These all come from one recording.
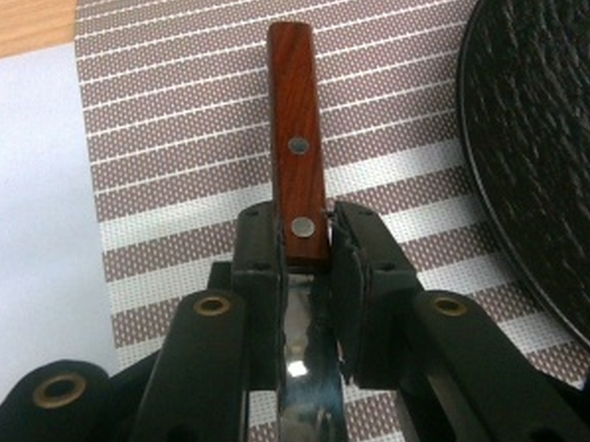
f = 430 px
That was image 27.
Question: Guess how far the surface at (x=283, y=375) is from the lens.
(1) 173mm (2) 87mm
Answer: 2

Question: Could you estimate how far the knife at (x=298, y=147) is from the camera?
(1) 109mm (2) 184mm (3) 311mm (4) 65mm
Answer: 1

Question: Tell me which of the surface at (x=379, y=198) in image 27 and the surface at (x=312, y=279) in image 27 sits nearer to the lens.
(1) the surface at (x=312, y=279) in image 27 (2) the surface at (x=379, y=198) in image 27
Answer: 1

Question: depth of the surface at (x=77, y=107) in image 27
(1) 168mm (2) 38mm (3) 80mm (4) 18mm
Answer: 1

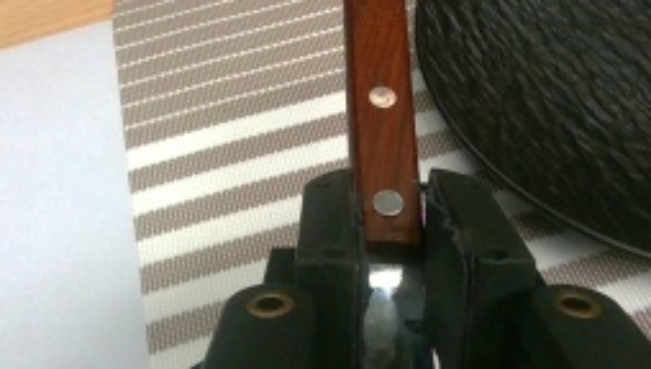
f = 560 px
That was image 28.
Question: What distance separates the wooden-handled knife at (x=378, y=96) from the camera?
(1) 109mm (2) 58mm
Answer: 1

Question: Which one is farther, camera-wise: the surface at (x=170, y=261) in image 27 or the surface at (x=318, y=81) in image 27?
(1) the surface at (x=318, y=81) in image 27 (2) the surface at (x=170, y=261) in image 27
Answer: 1

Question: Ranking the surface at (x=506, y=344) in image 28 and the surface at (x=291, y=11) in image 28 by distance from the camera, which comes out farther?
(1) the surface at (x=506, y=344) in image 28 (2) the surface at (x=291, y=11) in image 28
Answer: 2

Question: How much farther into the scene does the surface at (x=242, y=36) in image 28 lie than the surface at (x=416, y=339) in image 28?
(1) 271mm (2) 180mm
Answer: 2

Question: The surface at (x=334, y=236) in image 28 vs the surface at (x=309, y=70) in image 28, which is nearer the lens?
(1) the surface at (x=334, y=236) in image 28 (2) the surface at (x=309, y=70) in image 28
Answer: 1

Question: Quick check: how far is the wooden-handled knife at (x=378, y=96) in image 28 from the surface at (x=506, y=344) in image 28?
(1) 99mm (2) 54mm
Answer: 2

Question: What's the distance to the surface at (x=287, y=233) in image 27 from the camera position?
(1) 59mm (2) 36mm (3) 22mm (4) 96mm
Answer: 4

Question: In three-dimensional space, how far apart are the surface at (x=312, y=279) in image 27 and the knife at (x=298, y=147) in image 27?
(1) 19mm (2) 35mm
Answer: 2

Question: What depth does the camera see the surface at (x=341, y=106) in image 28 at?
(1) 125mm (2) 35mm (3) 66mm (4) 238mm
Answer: 4

